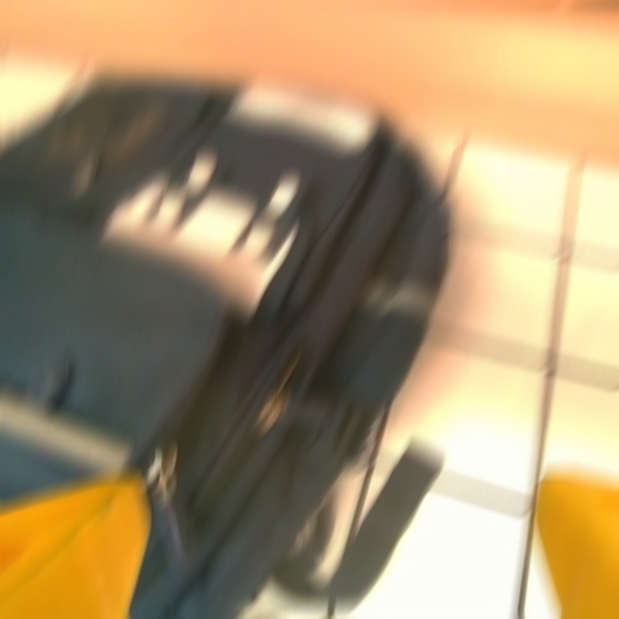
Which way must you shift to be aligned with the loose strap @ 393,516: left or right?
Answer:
Right, judging by the image.
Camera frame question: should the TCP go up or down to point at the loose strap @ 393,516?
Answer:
Move the hand down.
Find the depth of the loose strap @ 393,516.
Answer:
Roughly 30.5 cm from the viewpoint.
